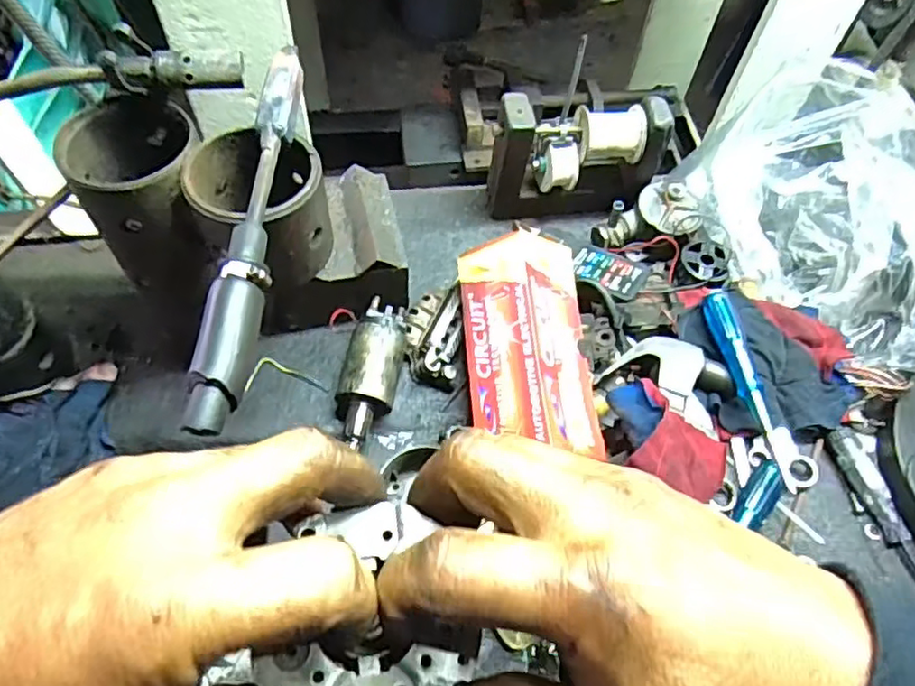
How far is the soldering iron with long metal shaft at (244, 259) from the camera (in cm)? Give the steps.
Edges: (296, 49), (199, 435)
True span ≈ 24.0 cm
Apparent span = sqrt((296 - 199)^2 + (435 - 49)^2) = 398 px
Focal length ≈ 640 px
Depth = focal length * true span / apparent span = 640 * 24.0 / 398 = 38.6 cm
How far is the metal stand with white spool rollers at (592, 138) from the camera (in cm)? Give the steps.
Edges: (498, 123), (675, 123)
True span ≈ 17.6 cm
Apparent span = 675 - 498 = 177 px
Depth = focal length * true span / apparent span = 640 * 17.6 / 177 = 63.6 cm
